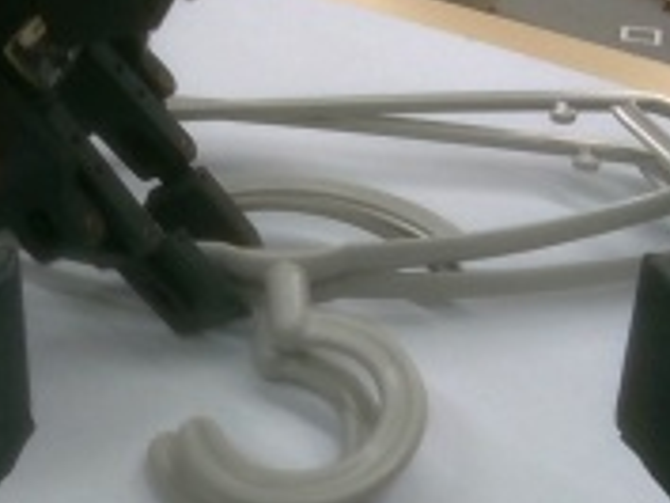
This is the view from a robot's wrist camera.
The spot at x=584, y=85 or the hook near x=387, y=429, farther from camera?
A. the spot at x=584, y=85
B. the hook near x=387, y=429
A. the spot at x=584, y=85
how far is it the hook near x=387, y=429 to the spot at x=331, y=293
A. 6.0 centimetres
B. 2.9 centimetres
A. 6.0 centimetres
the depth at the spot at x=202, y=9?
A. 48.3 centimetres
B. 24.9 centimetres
A. 48.3 centimetres
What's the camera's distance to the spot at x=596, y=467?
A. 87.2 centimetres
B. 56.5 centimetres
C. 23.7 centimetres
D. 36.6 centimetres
C. 23.7 centimetres
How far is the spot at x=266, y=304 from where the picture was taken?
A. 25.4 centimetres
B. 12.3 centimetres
A. 25.4 centimetres
